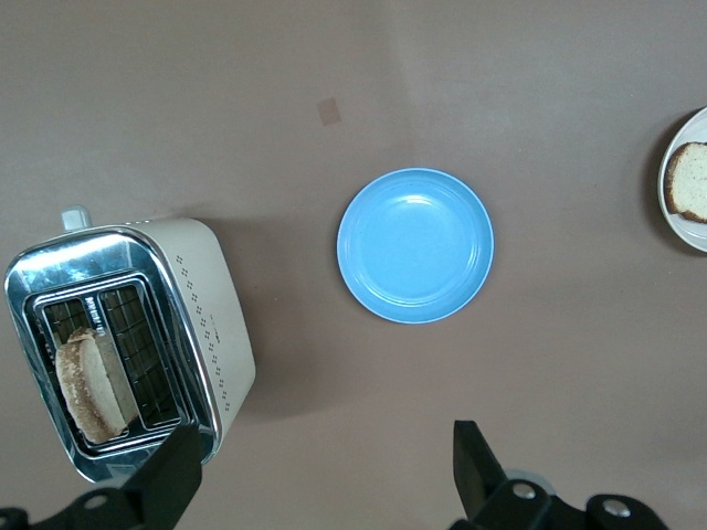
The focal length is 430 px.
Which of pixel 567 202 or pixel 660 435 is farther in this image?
pixel 660 435

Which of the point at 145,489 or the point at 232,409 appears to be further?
the point at 232,409

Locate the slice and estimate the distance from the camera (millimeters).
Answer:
(690, 182), 549 millimeters

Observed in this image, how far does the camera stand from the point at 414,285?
0.565m

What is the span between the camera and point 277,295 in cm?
57.3

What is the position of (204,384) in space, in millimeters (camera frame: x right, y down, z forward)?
(-145, 110, 406)

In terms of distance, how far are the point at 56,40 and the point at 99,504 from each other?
2.016ft

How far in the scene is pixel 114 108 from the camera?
53.1 cm

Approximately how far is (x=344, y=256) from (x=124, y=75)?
0.353 meters

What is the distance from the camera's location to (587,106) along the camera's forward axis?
21.32 inches

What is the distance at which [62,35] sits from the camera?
0.517 m

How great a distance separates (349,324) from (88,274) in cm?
31.4

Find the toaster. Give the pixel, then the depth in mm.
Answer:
(215, 320), 458 mm

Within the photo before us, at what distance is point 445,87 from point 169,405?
0.482 meters

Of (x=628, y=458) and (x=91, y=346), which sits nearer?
(x=91, y=346)

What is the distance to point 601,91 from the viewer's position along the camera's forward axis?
0.539m

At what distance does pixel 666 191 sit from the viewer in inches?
21.57

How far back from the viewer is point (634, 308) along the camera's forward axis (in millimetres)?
586

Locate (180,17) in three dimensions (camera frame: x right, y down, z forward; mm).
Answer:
(-215, -307, 516)
